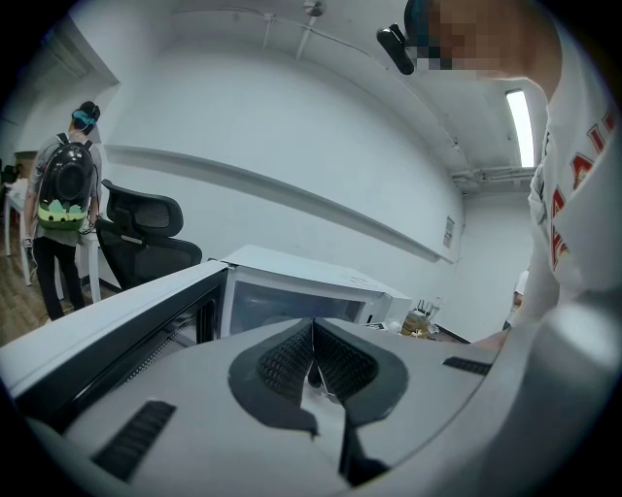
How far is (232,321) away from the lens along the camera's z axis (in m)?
0.269

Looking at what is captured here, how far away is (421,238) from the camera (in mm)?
1786

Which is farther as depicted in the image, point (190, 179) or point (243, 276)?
point (190, 179)

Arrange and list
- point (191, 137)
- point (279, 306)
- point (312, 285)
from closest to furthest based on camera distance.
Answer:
point (312, 285) < point (279, 306) < point (191, 137)

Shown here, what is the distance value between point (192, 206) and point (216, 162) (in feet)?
1.404

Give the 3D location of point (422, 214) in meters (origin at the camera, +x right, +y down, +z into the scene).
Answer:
(1.560, -0.475, 1.743)

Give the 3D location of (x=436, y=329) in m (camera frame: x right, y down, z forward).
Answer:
(2.470, 1.611, 2.127)

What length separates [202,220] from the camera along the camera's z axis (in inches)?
43.17

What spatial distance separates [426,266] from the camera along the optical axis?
209.2 centimetres

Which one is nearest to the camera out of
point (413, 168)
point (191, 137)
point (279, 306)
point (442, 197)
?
point (279, 306)

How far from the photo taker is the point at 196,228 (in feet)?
3.570

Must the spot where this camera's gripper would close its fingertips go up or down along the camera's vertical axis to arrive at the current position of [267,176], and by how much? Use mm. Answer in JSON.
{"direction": "up", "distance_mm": 635}

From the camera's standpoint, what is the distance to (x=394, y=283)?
1.880m

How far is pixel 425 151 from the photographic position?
5.445ft

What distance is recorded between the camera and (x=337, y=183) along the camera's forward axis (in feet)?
4.236

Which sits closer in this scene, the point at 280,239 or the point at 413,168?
the point at 280,239

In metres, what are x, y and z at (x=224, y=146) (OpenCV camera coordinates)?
(-0.693, -0.824, 0.945)

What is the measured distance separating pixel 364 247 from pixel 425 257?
1.319m

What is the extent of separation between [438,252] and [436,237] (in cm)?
29.6

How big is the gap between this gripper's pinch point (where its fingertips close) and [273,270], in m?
0.169

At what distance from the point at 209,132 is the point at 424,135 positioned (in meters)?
2.717

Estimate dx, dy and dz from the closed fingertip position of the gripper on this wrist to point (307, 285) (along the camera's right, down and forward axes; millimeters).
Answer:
(-14, 18, 160)

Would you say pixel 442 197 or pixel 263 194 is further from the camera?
pixel 442 197

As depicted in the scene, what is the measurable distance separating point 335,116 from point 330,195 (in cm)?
86.4

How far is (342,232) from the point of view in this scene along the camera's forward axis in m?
1.531

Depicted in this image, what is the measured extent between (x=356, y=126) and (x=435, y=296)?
329.1 centimetres

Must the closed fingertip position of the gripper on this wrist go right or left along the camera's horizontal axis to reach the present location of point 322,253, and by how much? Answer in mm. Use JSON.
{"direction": "right", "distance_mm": 107}
